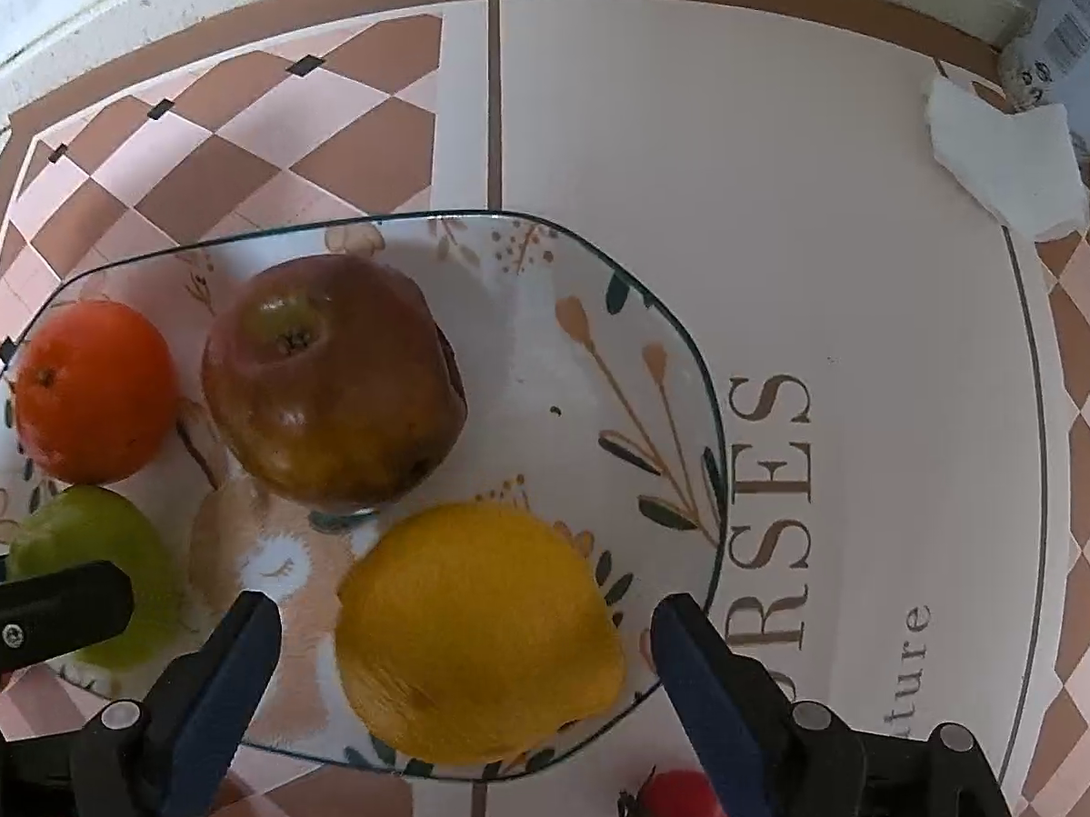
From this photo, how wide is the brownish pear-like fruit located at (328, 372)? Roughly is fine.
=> Probably around 6 centimeters.
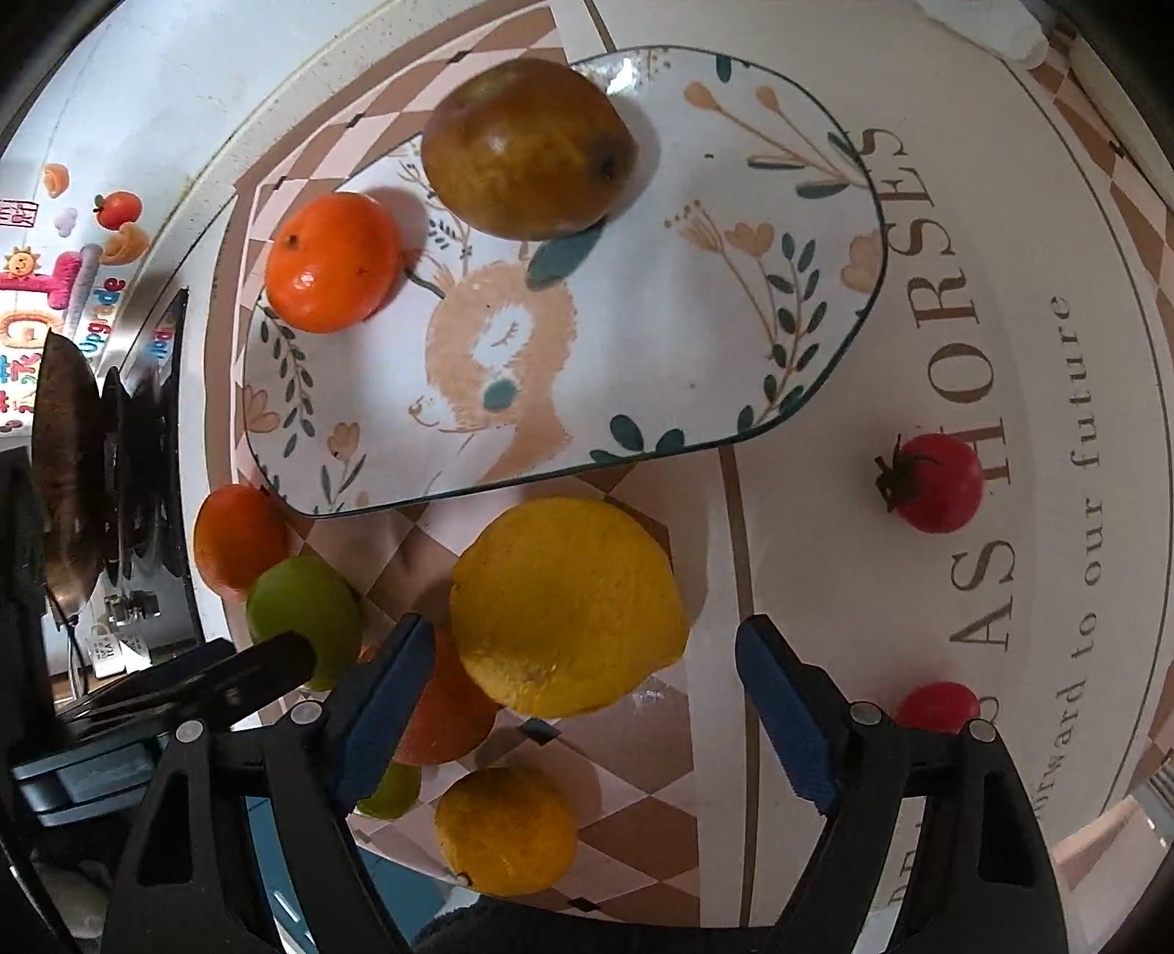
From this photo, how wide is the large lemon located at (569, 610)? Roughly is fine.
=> Probably around 6 centimeters.
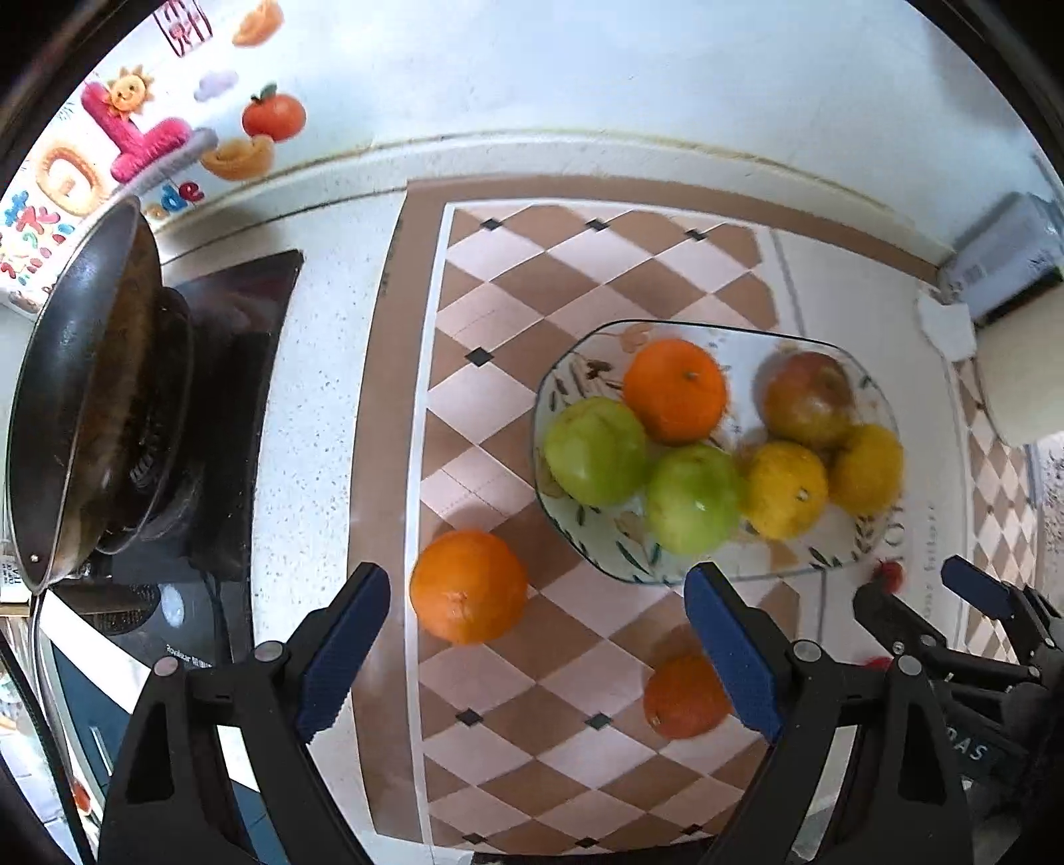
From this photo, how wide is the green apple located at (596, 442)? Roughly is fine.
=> Probably around 5 centimeters.
